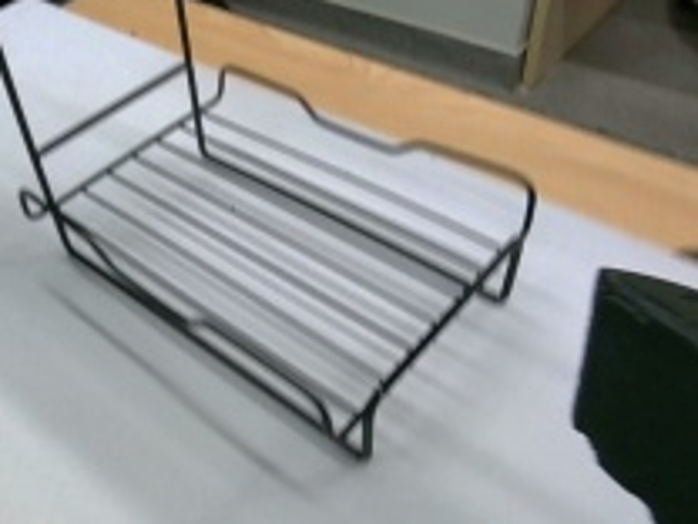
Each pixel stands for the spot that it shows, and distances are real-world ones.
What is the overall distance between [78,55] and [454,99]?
275 mm

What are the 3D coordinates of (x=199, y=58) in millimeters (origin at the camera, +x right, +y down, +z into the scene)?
(-115, -157, 550)

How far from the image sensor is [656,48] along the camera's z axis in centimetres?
165.0

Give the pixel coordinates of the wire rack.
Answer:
(283, 263)

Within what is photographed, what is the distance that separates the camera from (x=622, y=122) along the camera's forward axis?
58.05 inches

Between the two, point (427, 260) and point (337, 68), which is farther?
point (337, 68)

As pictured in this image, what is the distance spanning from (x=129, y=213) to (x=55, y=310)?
7.7cm

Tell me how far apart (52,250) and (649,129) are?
1.314 metres

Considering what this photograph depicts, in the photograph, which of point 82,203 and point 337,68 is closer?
point 82,203

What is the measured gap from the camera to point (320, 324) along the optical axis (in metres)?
0.342

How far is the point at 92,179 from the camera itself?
15.58 inches

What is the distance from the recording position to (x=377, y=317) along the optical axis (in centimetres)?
34.7

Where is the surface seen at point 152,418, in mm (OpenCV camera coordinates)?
(-84, 67, 305)

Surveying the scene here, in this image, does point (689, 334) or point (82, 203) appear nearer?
point (689, 334)

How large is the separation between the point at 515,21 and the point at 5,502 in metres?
1.393

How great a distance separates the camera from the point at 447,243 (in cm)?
38.1

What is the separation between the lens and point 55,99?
1.575 feet

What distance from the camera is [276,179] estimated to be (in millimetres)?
417
